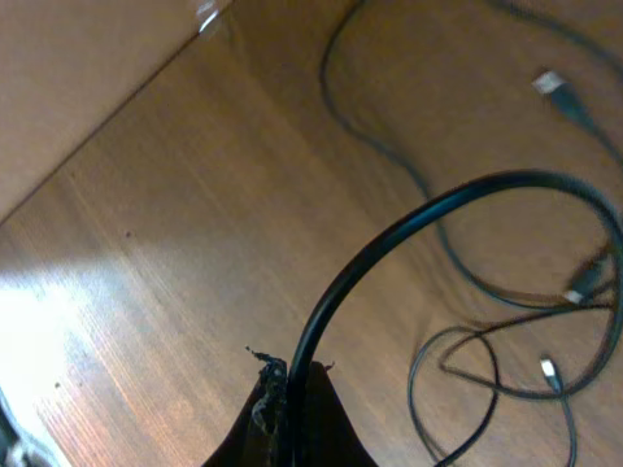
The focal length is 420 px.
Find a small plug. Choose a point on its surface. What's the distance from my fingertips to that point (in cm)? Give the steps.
Where the fingertips would meet: pixel (299, 383), depth: about 9.5 cm
Small plug: pixel (552, 86), depth: about 33.4 cm
Ahead = object depth - fingertip depth = 33.4 - 9.5 = 23.9 cm
Right of the fingertips: about 20.0 cm
Down from the fingertips: about -15.2 cm
Total distance = sqrt(ahead^2 + right^2 + down^2) = sqrt(23.9^2 + 20.0^2 + (-15.2)^2) = 34.7 cm
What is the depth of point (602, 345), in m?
0.327
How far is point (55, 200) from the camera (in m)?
0.419
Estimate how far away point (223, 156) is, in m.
0.386
